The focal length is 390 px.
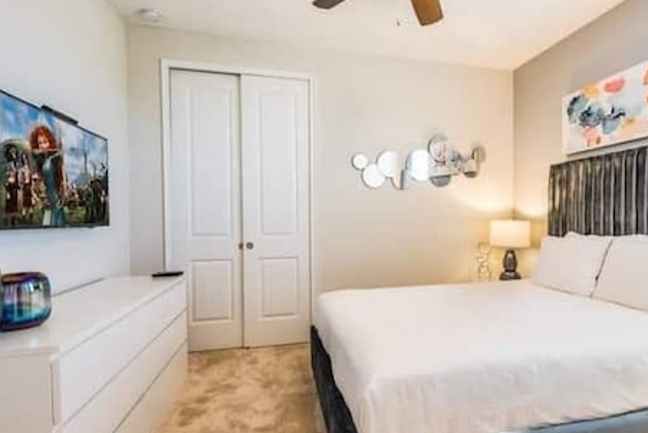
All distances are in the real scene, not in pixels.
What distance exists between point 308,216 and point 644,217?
2.63m

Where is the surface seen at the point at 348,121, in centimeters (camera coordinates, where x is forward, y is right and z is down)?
(371, 26, -90)

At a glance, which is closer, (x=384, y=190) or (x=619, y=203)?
(x=619, y=203)

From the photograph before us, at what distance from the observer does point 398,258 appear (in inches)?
150

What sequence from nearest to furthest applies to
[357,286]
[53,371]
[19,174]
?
1. [53,371]
2. [19,174]
3. [357,286]

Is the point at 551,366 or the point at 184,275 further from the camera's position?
the point at 184,275

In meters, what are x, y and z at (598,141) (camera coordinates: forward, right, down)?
(2.77, 2.15, -0.58)

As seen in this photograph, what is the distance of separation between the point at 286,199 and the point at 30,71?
195 cm

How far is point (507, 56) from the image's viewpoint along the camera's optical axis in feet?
11.9

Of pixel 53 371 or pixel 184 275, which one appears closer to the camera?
pixel 53 371

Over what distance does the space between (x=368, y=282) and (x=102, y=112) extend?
8.30 ft

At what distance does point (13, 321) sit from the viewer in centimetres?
155

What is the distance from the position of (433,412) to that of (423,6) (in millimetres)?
2141

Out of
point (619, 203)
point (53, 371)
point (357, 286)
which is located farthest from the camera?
point (357, 286)

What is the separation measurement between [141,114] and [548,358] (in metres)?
3.41

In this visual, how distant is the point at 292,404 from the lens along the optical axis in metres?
2.44

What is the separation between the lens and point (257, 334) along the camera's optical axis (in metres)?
3.62

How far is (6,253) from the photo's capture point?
75.7 inches

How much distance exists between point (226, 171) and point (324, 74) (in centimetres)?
127

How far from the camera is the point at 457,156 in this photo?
12.7 feet

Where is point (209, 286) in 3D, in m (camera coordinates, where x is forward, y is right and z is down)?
(3.57, -0.97, 0.62)

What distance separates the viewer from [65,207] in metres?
2.28

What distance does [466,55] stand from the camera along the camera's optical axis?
3655 mm
